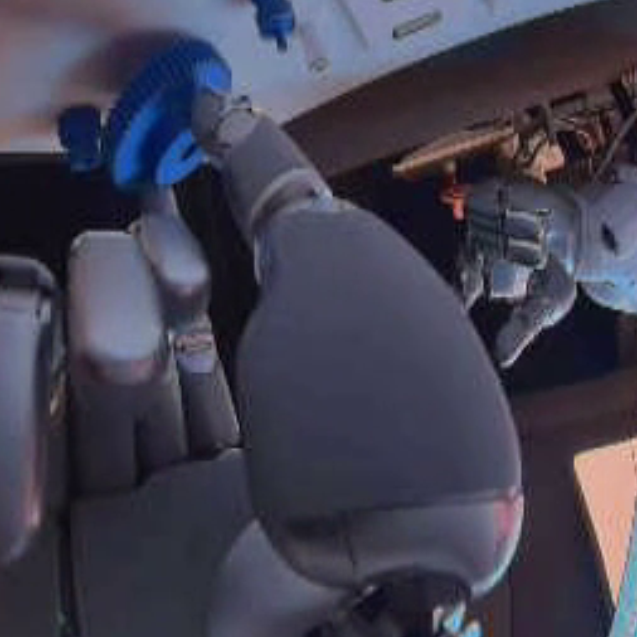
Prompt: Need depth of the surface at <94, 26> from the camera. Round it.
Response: 7 cm

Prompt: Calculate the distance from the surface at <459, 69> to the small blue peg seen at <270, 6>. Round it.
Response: 20 cm

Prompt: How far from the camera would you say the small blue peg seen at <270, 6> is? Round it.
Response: 9 cm

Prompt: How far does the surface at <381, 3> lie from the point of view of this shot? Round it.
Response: 11 cm

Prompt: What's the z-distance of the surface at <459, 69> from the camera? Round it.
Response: 23 cm

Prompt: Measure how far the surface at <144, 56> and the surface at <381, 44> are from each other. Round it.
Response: 11 cm

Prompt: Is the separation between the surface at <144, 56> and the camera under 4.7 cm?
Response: no

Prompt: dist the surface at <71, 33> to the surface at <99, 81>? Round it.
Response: 3 cm

